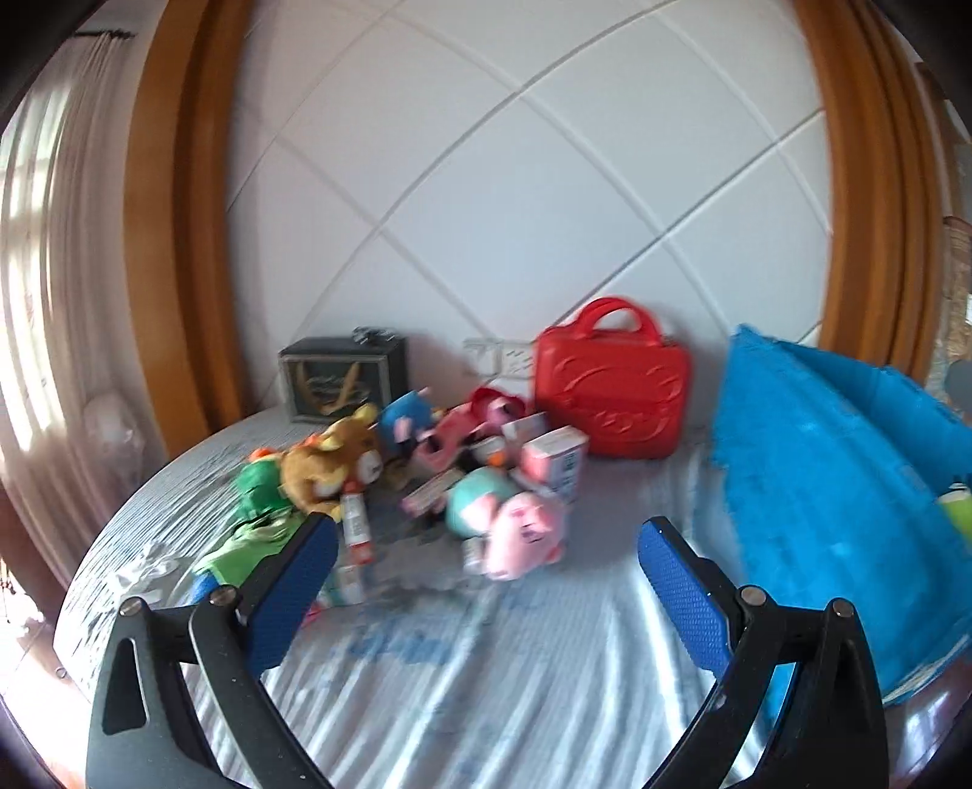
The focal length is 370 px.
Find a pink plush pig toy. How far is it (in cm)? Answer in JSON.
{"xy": [524, 530], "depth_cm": 42.6}
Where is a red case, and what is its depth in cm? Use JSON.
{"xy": [619, 385], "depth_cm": 62.1}
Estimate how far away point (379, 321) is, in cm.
81.4
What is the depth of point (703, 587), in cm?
7.1
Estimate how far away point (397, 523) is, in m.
0.541
